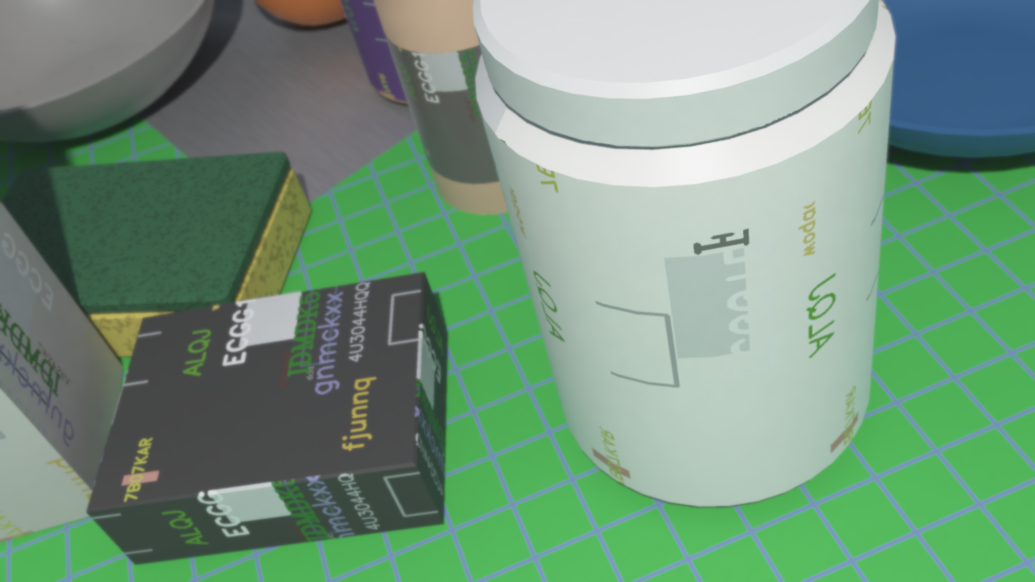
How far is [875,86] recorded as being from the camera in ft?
0.68

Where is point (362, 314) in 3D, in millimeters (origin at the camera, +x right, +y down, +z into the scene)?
(-47, 7, 319)

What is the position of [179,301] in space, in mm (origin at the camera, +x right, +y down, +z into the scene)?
(-110, 3, 343)

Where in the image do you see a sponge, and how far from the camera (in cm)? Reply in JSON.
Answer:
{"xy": [162, 233], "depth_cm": 36.8}

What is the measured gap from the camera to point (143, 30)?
0.52 m

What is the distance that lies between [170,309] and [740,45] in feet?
0.74

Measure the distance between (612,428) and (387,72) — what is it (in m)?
0.21

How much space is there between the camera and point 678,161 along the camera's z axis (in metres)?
0.20

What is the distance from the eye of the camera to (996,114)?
1.194 feet

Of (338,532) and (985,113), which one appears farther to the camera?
(985,113)

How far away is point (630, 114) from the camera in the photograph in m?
0.19

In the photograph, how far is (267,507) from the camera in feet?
0.95

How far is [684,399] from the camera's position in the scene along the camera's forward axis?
0.811 feet

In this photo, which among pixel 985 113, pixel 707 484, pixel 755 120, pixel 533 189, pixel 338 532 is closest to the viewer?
pixel 755 120

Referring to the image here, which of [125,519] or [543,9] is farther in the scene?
[125,519]

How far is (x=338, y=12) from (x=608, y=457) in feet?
0.91

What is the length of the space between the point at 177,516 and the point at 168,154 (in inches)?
8.22

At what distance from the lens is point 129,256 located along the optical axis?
36.3 centimetres
